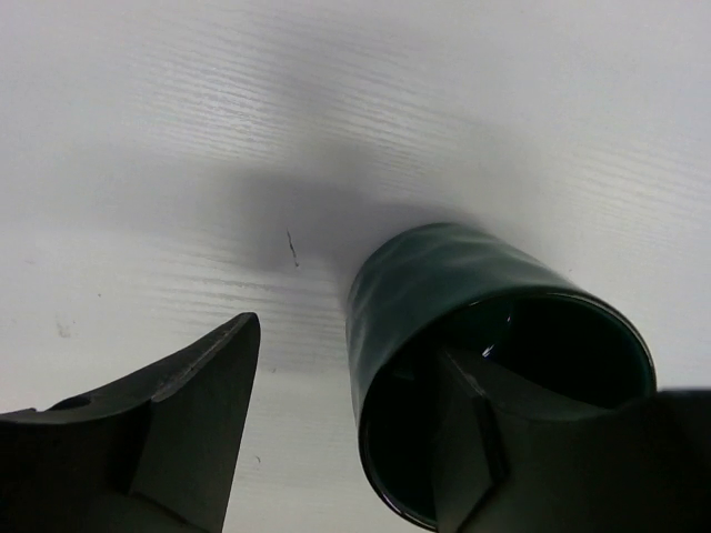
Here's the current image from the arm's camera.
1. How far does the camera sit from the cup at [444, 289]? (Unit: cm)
About 12.3 centimeters.
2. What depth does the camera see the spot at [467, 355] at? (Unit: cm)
The spot at [467, 355] sits about 10.2 centimeters away.
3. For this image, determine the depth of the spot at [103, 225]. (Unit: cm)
17.8 centimeters.
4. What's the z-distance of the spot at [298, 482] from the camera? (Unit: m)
Depth: 0.235 meters.
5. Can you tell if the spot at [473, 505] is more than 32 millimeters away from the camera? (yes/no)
Yes.
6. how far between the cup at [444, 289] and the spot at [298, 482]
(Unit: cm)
They're about 16.6 centimeters apart.
